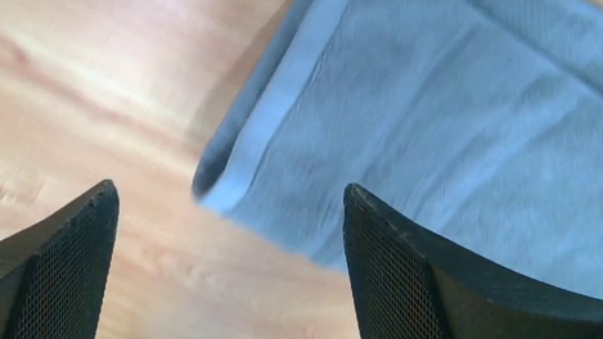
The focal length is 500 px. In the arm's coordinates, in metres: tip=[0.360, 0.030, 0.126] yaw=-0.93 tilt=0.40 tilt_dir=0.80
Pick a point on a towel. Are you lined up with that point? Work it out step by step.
Towel: at (428, 73)
Where the gripper would land: (247, 65)
Error right in the image ≈ 0.089 m
Error up in the image ≈ -0.001 m
Image right, in the arm's axes = (cos(yaw), sin(yaw)) = (cos(-0.93), sin(-0.93)) = (0.598, -0.802)
Image up, in the arm's axes = (-sin(yaw), cos(yaw)) = (0.802, 0.598)
Move = error right × image right + error up × image up = 0.089 × (0.598, -0.802) + (-0.001) × (0.802, 0.598) = (0.052, -0.072) m
New position = tip + move = (0.360, 0.030) + (0.052, -0.072) = (0.412, -0.042) m
Length of the move = √(0.052² + (-0.072)²) = 0.089 m
Lined up (within 0.02 m)? 0.089 ≥ 0.02, so no
